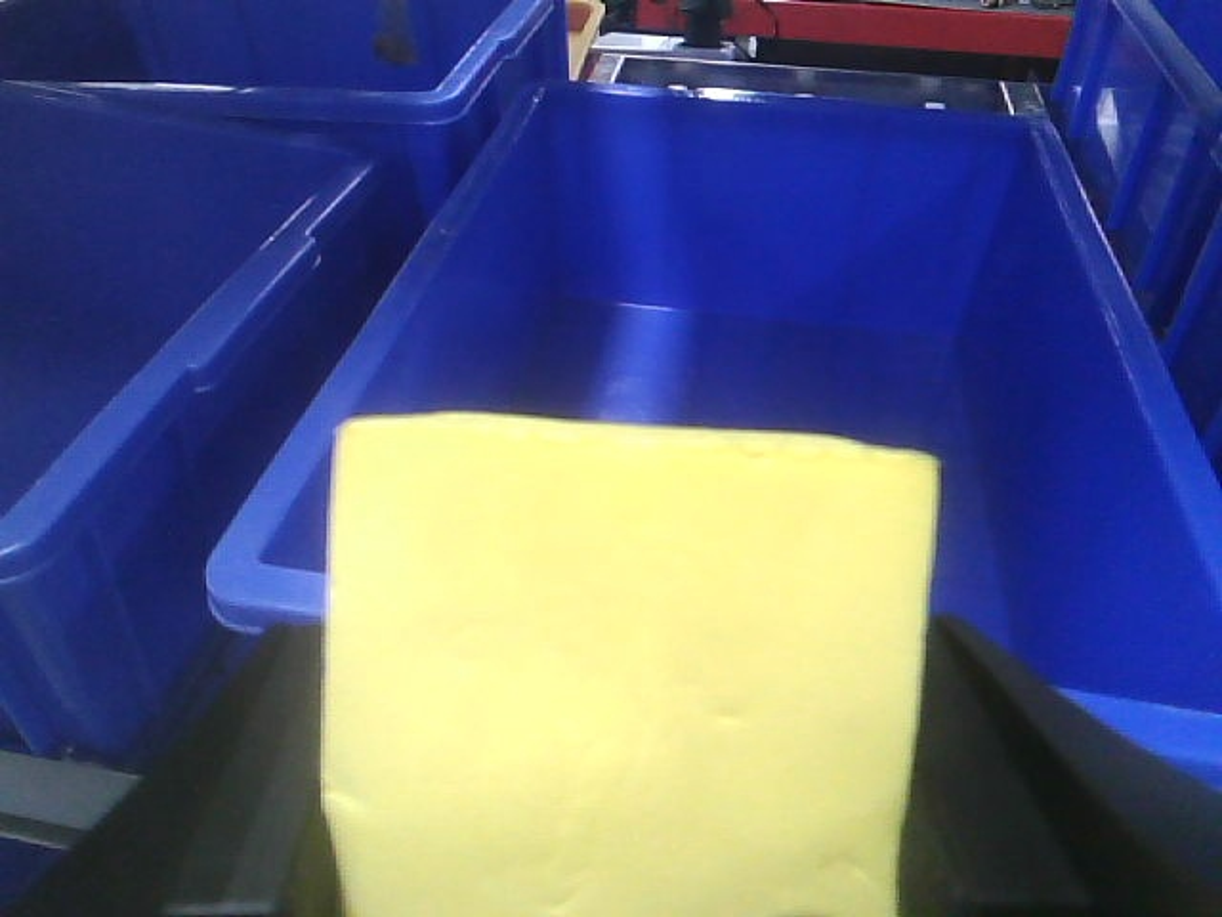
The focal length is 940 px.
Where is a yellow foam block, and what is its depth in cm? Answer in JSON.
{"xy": [619, 671], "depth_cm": 8.4}
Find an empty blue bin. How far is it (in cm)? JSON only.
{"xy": [802, 289], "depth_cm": 71.0}
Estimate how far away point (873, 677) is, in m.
0.086
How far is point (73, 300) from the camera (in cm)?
67.3
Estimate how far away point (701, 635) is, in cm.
8.4
